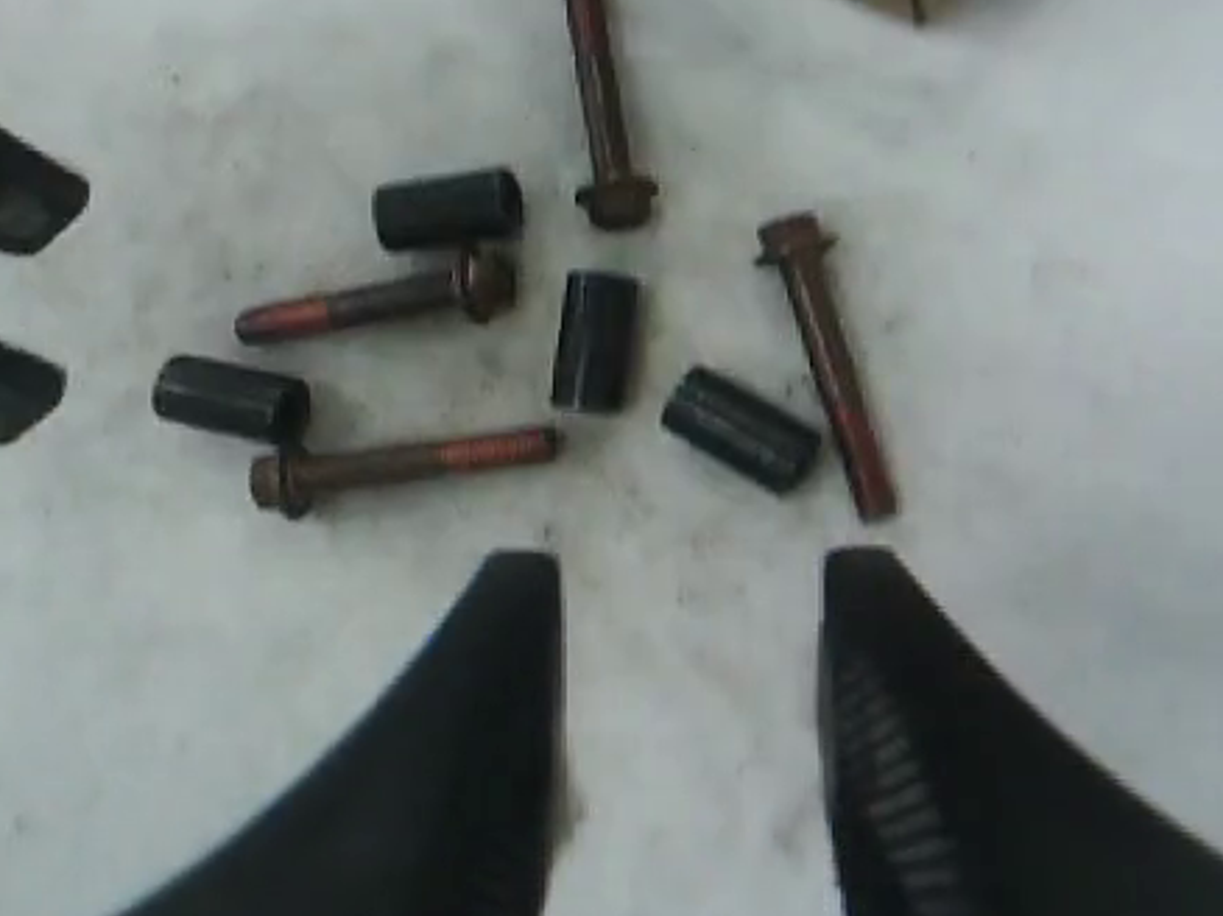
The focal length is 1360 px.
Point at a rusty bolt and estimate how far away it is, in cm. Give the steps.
Pixel: (288, 481)
Edge pixels: (253, 492), (545, 427)
Size in pixels = sqrt((545 - 253)^2 + (492 - 427)^2) = 299 px
Real size: about 7.3 cm
Depth = focal length * real size / size in pixels = 1360 * 7.3 / 299 = 33.2 cm
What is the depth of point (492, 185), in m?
0.334
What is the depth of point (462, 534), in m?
0.336
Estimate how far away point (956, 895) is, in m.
0.074
